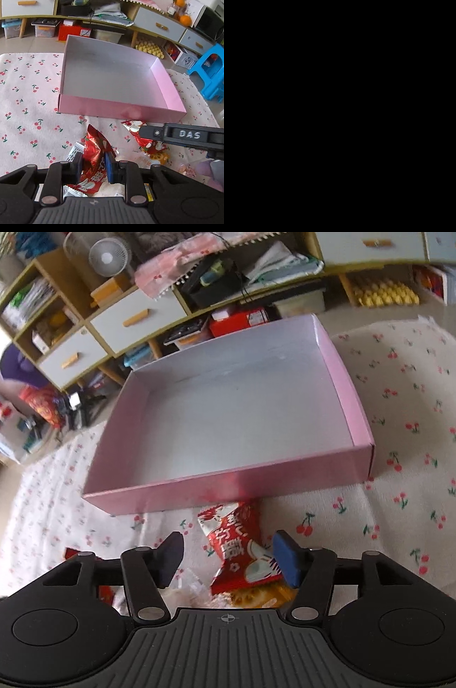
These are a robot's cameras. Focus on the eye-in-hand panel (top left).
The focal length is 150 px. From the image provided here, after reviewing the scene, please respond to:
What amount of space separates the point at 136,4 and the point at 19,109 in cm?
103.7

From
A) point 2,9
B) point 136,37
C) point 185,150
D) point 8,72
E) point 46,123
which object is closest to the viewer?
point 46,123

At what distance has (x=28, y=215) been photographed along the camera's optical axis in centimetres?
4.1

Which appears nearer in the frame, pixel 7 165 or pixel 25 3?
pixel 7 165

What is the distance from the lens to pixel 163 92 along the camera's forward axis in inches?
14.30

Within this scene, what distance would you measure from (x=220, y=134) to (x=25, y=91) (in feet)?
0.95

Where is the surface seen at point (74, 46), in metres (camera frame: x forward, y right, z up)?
(0.330, -0.085, 0.157)

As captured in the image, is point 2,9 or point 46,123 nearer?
point 46,123

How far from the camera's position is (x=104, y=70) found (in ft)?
1.11

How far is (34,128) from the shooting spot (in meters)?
0.20

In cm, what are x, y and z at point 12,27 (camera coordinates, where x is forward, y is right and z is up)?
(76.8, -66.8, 61.3)

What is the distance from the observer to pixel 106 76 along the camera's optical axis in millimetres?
332

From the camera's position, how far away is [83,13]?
0.81 meters

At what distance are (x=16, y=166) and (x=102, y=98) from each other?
19.4 cm

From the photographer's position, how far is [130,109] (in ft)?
0.81

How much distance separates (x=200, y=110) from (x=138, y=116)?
0.24 m

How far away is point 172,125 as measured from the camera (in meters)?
0.15

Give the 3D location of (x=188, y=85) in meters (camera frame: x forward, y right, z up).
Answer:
(0.443, 0.250, 0.089)

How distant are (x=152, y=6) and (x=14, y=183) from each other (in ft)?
3.81

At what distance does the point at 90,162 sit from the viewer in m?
0.13

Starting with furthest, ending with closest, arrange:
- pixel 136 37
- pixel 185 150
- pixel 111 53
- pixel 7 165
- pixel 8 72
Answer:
pixel 136 37 > pixel 111 53 > pixel 185 150 > pixel 8 72 > pixel 7 165

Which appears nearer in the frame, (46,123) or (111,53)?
(46,123)

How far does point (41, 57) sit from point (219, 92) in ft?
4.65
